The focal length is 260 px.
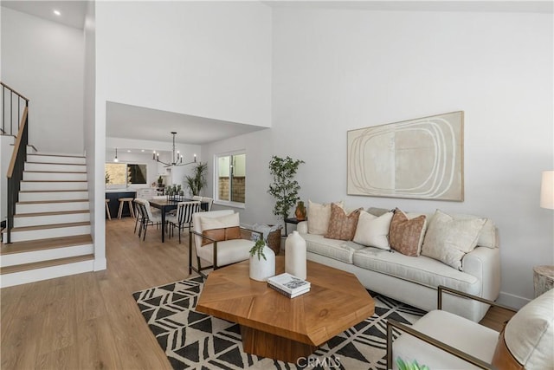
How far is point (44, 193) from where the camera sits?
4.54m

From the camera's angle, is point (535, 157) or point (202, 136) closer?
point (535, 157)

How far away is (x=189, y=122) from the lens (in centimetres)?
509

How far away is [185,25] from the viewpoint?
171 inches

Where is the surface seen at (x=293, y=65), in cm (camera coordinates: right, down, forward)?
(31, -232, 500)

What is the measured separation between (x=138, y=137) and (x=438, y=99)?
686 cm

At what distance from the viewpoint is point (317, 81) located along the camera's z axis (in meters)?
4.57

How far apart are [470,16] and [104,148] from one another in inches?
191

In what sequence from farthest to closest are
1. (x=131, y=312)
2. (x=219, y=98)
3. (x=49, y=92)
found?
1. (x=49, y=92)
2. (x=219, y=98)
3. (x=131, y=312)

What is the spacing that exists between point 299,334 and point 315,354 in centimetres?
59

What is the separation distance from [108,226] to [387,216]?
6773 millimetres

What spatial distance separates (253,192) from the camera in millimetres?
6168

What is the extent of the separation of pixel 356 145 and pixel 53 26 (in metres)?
7.96

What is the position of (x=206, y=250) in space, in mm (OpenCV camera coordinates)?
(-876, 816, 3191)

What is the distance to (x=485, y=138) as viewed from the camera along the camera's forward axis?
2846 millimetres

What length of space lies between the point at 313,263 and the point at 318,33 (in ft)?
13.1

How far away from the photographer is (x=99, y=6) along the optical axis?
354 cm

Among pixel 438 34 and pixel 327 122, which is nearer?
pixel 438 34

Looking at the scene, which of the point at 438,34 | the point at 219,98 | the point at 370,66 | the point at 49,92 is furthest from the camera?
the point at 49,92

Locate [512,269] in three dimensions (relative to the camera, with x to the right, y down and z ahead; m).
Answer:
(2.47, 0.89, 2.70)

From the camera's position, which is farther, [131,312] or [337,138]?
[337,138]

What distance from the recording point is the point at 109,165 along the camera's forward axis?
30.1ft

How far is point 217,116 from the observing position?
4730mm
